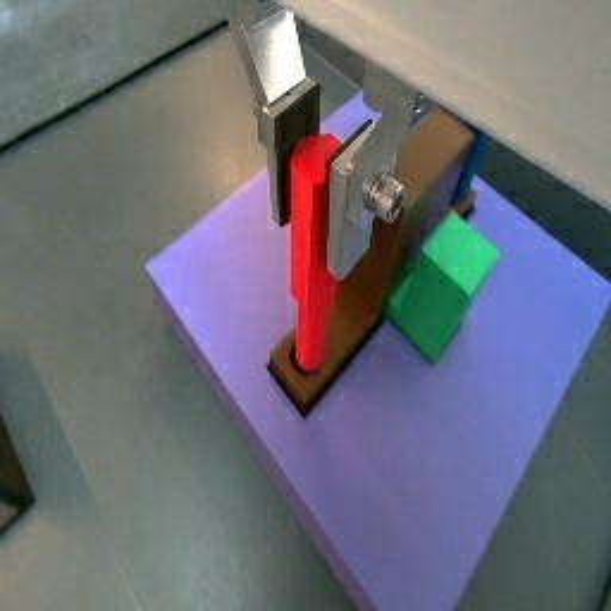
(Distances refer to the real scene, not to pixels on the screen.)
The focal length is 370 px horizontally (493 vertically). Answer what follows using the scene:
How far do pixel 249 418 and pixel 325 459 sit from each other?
4.6cm

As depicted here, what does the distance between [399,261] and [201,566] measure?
0.593 feet

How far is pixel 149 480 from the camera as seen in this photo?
24.5cm

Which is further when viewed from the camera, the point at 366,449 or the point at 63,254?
the point at 63,254

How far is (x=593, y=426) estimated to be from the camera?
27.1 cm

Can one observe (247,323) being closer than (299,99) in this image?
No

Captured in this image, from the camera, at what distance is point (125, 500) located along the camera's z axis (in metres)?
0.240

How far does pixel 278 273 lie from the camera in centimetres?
25.2

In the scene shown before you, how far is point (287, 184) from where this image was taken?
15.0cm

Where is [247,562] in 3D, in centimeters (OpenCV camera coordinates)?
(-3.2, 11.9, 22.7)

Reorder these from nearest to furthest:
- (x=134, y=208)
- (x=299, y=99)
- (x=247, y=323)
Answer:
(x=299, y=99) < (x=247, y=323) < (x=134, y=208)

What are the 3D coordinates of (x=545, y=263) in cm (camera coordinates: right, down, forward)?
(17.5, -2.2, 26.1)

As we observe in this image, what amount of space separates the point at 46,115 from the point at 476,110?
0.444m

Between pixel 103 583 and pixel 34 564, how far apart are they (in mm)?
44

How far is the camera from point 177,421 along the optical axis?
10.32 inches

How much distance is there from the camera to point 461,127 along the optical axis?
0.638ft

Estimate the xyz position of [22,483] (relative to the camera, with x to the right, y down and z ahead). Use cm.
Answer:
(-17.5, 8.5, 23.4)

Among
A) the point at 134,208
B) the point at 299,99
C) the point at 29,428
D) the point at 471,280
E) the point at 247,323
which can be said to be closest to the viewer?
the point at 299,99

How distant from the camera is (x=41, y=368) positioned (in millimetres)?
275

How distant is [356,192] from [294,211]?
0.114ft

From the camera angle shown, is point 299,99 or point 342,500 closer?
point 299,99

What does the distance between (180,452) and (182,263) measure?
97 millimetres

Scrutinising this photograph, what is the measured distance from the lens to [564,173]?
6.0 cm
